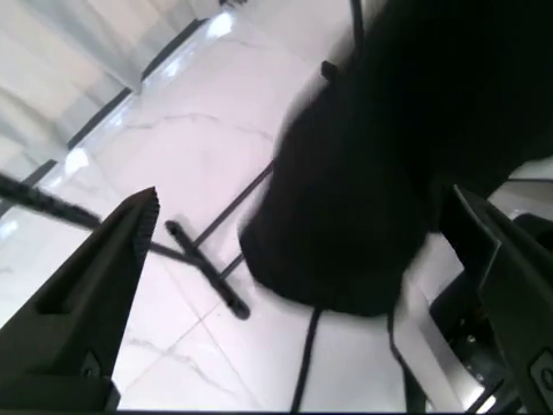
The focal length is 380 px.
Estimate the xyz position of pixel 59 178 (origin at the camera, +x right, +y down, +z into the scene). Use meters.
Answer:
(-0.847, -0.115, 1.438)

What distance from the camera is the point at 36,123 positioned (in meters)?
1.313

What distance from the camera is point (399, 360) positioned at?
2.285ft

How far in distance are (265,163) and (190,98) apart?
425 millimetres

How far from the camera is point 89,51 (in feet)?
4.115

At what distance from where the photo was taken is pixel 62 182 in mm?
1426

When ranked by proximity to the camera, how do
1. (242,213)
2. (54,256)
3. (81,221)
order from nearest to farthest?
(81,221) < (242,213) < (54,256)

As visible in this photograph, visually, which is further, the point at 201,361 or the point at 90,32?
the point at 90,32

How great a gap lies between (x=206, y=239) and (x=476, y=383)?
0.781m

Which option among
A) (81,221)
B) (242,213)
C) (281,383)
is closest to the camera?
(81,221)

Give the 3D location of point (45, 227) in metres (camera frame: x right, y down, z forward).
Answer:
(-0.861, 0.075, 1.371)

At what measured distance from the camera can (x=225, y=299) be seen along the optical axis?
1023 millimetres

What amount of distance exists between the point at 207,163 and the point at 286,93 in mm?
347

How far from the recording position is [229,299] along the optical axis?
1020mm

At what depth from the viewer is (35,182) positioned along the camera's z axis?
143.8 cm

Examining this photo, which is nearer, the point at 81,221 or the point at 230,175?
the point at 81,221

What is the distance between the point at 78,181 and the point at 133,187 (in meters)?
0.267

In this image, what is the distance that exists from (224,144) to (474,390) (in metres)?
0.955

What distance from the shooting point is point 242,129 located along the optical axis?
1247mm

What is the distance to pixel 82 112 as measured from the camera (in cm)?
140.9

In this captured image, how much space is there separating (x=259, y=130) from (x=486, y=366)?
0.886 metres

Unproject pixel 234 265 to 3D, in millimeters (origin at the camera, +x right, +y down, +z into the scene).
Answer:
(-122, 169, 1085)

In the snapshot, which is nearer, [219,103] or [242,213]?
[242,213]
